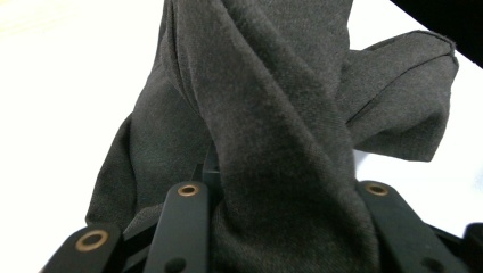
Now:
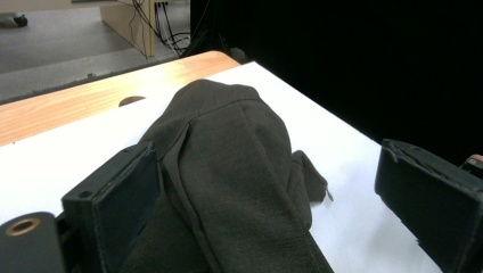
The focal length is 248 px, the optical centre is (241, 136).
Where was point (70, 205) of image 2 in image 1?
on the gripper
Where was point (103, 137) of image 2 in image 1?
[146, 33]
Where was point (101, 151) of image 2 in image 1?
[146, 51]
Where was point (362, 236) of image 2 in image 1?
[458, 176]
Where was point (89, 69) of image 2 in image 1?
out of view
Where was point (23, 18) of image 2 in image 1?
out of view
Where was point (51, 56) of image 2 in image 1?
out of view
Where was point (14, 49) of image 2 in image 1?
out of view
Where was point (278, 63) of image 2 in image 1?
out of view
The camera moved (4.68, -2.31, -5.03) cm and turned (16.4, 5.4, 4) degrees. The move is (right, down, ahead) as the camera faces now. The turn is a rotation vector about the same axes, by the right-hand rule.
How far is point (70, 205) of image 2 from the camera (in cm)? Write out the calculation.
Same point in image 1: it moves with the camera, so can't triangulate
Estimated depth ≈ 5.8 cm
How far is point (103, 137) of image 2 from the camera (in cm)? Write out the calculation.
Same point in image 1: (146, 33)
Lens distortion: small
Without the rotation = (146, 33) rotated by (-16.4, -5.4, -4) degrees = (121, 114)
Parallax in y = 114 - 137 = -23 px
Pixels from centre = 114 - 136 = -22 px
Depth = (focal length × move down - pixels from centre × move ahead) / parallax = (248 × (-2.31) - (-22) × (-5.03)) / (-23) = (-572.88 - 110.66) / (-23) = -683.54 / (-23) = 29.7 cm
